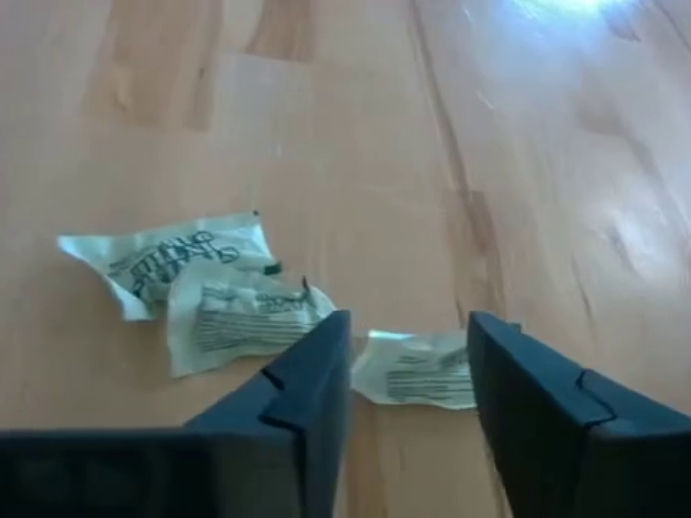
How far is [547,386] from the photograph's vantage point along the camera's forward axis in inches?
2.68

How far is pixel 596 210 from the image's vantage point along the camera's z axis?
0.668 ft

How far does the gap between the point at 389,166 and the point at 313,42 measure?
0.077 metres

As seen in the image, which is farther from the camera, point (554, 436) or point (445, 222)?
point (445, 222)

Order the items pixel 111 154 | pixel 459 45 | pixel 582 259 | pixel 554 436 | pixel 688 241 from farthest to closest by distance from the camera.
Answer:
1. pixel 459 45
2. pixel 688 241
3. pixel 582 259
4. pixel 111 154
5. pixel 554 436

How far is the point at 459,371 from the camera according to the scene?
14.4 cm

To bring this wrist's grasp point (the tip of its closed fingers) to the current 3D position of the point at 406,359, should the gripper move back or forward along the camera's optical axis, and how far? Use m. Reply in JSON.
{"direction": "forward", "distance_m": 0.034}

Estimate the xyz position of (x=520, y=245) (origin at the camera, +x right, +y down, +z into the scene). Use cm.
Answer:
(7.0, -0.5, 18.3)

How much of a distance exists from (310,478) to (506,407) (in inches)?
1.46

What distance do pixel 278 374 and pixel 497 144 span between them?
173 millimetres

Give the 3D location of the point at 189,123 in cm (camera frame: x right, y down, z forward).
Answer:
(-5.7, -5.0, 17.7)

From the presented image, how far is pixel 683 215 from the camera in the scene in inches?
8.51

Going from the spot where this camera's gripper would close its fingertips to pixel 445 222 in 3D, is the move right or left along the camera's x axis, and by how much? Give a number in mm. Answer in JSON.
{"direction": "right", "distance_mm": 21}

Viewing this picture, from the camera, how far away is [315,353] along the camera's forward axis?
0.084 m

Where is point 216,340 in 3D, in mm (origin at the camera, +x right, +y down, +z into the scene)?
(-35, 22, 129)

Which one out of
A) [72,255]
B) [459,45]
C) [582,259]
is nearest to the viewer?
[72,255]

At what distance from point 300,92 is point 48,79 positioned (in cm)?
9.1

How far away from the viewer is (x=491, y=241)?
0.181 metres

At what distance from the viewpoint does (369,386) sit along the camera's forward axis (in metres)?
0.135

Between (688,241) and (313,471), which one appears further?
(688,241)

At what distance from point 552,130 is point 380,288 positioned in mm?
135

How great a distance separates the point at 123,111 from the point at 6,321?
8.3 cm

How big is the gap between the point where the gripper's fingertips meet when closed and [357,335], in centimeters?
4.2

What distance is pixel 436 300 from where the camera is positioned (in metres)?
0.161

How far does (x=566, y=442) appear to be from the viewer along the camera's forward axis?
62 mm

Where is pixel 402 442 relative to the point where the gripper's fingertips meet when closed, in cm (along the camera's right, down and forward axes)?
(-0.1, 3.4, 2.6)

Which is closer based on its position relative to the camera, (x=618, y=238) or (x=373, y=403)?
(x=373, y=403)
